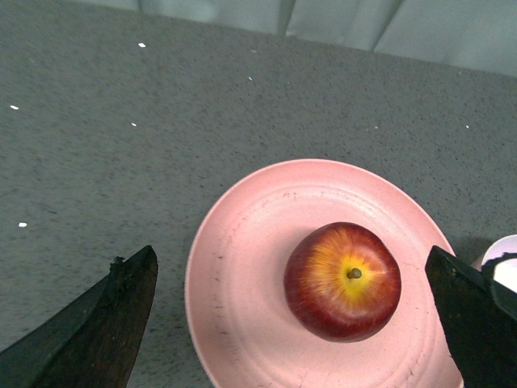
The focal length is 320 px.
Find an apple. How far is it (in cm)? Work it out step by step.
Pixel: (342, 275)
Edges: (301, 241), (384, 325)
Apparent size = sqrt((384 - 301)^2 + (325 - 241)^2) = 118 px
True size: about 7.5 cm
Depth = focal length * true size / apparent size = 320 * 7.5 / 118 = 20.3 cm
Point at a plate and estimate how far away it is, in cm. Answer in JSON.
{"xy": [250, 341], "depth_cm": 24.3}
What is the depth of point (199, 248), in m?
0.25
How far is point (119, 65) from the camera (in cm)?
37.5
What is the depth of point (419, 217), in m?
0.29
